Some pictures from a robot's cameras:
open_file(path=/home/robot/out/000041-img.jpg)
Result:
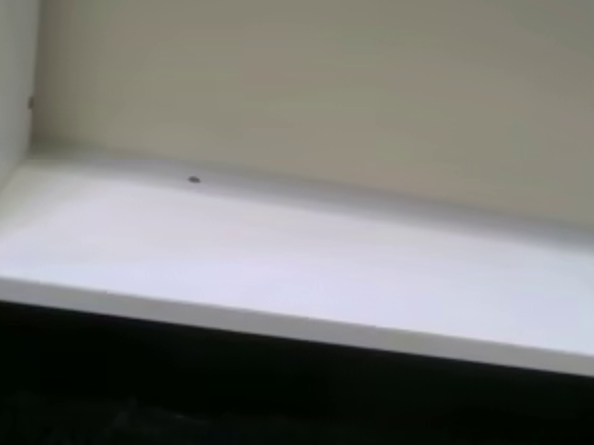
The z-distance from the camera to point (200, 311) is 30.6 cm.
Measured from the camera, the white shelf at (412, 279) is 37.6 cm away.
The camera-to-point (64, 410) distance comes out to 33.6 cm.
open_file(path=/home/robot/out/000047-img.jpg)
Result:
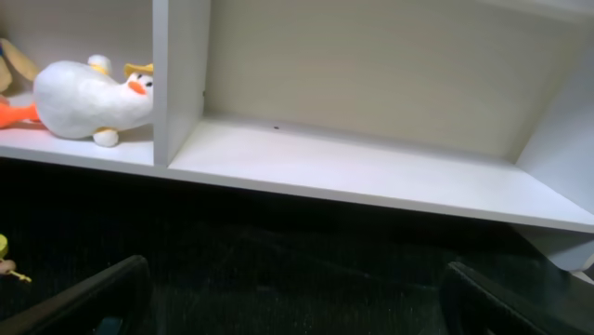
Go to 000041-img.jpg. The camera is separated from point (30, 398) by 33.8 cm.
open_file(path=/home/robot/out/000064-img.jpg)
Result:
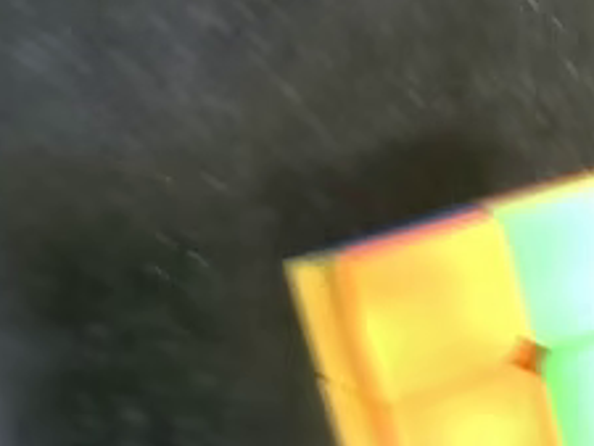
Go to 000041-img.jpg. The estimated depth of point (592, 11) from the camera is 46.6 cm.
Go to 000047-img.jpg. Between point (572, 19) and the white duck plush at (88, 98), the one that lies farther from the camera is point (572, 19).
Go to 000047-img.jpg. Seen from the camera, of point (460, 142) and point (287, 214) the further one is point (460, 142).
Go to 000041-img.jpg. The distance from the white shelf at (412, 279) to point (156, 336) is 15.5 cm.
